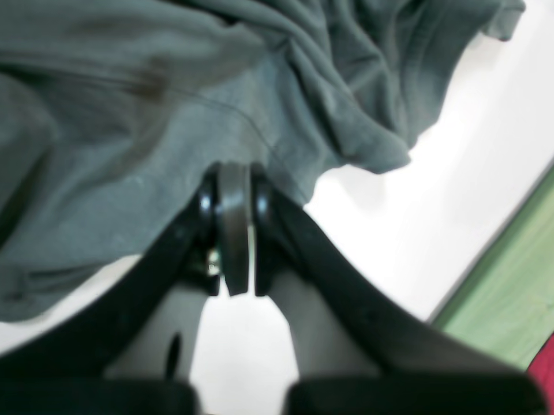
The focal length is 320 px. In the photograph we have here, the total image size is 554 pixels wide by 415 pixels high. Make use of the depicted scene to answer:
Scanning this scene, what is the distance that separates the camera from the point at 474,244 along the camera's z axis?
0.897ft

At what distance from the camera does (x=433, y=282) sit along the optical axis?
10.63 inches

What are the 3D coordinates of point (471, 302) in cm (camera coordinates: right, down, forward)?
(16.7, 8.2, 29.1)

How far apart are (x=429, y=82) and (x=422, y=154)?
4.5cm

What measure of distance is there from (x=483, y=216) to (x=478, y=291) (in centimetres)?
7.0

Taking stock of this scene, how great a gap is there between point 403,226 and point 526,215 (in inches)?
4.99

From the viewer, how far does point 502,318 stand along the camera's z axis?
0.322m

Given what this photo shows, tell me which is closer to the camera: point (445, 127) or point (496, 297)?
point (445, 127)

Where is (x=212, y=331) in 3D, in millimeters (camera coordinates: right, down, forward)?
(-43, 81, 205)

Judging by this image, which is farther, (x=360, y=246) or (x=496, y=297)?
(x=496, y=297)

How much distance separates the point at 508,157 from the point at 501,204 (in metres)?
0.039

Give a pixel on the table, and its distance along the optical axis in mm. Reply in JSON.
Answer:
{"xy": [453, 190], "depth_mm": 245}

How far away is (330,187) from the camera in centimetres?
20.4

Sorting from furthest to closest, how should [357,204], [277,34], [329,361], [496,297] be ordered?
[496,297]
[357,204]
[277,34]
[329,361]

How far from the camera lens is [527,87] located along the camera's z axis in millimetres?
240

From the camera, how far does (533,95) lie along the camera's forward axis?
24.5 centimetres

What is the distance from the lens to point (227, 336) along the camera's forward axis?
21.1cm

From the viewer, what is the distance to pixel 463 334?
30.3 centimetres
